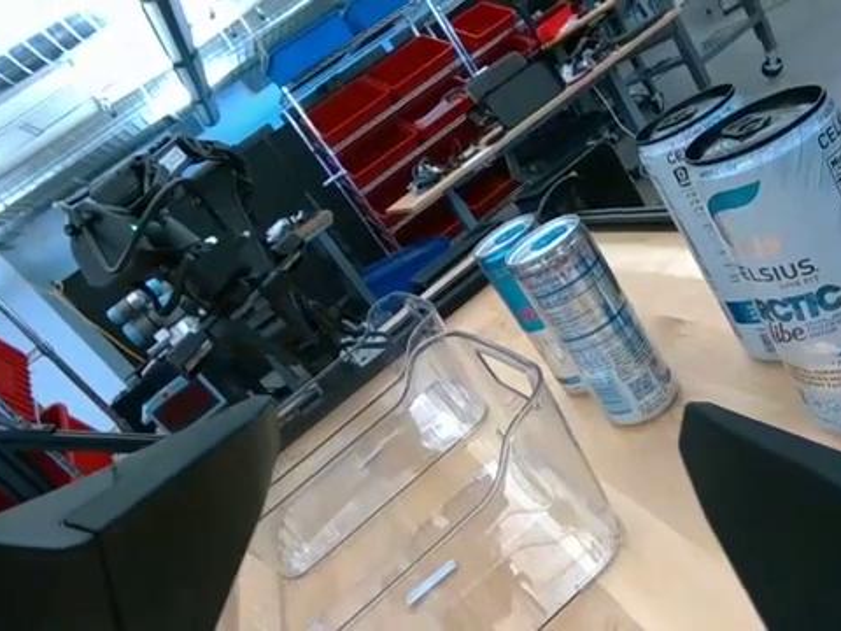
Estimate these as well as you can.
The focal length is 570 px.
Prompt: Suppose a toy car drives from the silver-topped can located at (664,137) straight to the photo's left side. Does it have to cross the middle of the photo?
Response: Yes.

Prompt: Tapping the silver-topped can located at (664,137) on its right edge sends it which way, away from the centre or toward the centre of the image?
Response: Toward the centre.

